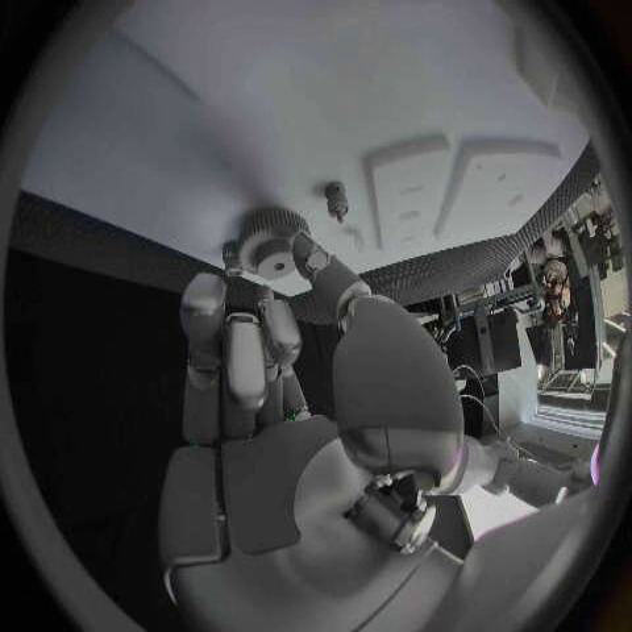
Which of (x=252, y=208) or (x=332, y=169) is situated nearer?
(x=332, y=169)

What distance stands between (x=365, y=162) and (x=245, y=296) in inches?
9.93

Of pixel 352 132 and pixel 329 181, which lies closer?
pixel 352 132

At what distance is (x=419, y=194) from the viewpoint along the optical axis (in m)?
0.105

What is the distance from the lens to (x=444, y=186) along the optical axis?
96 millimetres

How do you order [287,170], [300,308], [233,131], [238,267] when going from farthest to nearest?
[300,308] > [238,267] > [287,170] > [233,131]

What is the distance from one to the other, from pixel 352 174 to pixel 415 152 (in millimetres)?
40

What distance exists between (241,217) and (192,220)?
0.123 ft

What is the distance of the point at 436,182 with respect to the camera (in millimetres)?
93

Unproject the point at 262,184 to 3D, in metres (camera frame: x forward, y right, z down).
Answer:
(0.095, -0.030, -0.064)

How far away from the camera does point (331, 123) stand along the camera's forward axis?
0.065m

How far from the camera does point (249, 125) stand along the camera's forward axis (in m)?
0.061

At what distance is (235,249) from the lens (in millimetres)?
138

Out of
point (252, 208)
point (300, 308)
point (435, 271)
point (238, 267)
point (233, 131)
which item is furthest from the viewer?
point (300, 308)

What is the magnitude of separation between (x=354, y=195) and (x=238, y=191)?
0.078 metres

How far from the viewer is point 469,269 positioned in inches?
11.28

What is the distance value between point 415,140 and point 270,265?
11.6 centimetres

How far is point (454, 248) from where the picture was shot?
7.88 inches

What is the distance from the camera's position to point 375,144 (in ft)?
0.247

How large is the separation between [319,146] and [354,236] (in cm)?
8.9

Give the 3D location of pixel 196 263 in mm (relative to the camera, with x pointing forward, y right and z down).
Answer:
(165, -123, -45)

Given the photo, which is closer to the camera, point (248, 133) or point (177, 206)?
point (248, 133)

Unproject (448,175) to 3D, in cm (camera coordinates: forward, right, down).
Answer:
(8.7, 9.6, -7.9)
